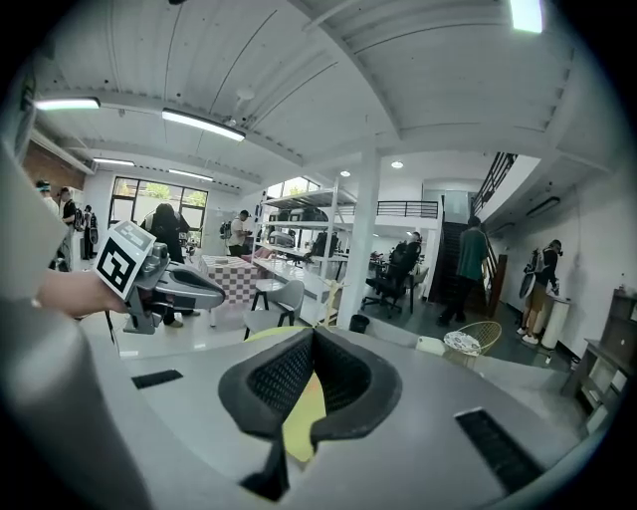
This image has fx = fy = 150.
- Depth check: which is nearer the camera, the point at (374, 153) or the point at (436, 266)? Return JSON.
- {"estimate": "point at (374, 153)"}
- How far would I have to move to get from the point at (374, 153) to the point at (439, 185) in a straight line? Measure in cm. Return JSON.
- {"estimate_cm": 674}
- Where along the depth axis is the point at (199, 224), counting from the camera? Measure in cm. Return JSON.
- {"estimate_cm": 474}
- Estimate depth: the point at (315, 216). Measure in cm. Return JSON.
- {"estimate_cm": 210}
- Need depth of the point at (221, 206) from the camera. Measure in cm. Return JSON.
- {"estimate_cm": 486}
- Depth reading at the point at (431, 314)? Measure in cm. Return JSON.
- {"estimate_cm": 208}
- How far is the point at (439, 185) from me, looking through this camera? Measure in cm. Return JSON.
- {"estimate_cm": 575}
